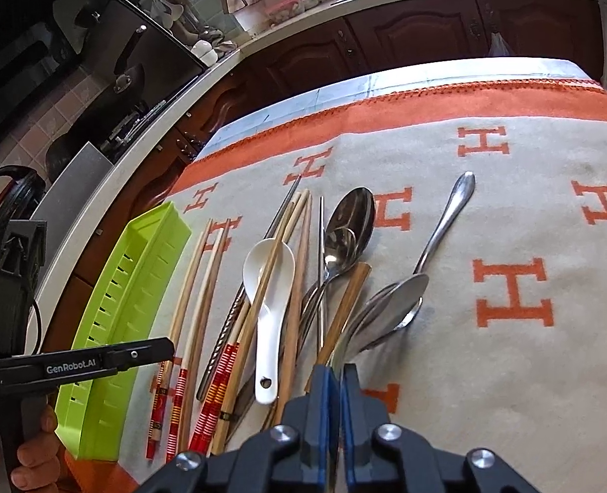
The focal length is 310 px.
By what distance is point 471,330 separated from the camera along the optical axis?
0.455 ft

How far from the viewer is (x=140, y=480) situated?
17.4 centimetres

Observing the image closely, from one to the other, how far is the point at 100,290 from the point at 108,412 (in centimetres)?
17.2

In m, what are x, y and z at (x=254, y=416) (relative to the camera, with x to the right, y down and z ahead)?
(-0.033, 0.105, 0.169)

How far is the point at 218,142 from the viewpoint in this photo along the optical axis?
21.12 inches

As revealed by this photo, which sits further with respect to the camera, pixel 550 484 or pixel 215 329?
pixel 215 329

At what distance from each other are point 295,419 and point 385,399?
0.08 metres

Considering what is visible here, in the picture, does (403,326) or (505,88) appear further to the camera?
(505,88)

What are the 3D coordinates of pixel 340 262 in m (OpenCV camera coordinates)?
(0.023, 0.010, 0.193)

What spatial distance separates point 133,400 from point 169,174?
53.6 cm

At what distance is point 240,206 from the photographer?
0.33 m

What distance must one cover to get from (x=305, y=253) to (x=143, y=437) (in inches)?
8.44

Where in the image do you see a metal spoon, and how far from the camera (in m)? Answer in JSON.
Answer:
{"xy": [391, 303], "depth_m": 0.134}

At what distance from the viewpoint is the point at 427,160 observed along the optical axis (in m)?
0.23

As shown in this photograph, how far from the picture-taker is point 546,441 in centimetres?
8.4

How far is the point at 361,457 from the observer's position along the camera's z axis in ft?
0.21

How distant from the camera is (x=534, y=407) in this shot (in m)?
0.10
